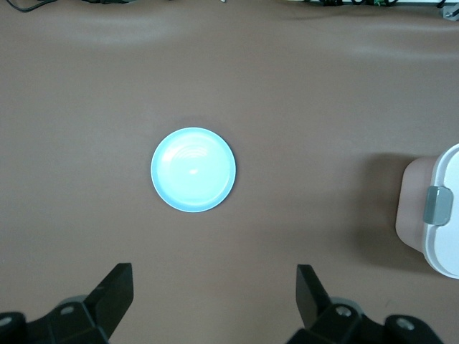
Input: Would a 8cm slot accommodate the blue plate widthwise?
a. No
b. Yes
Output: a
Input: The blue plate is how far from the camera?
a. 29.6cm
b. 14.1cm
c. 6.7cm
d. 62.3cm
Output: d
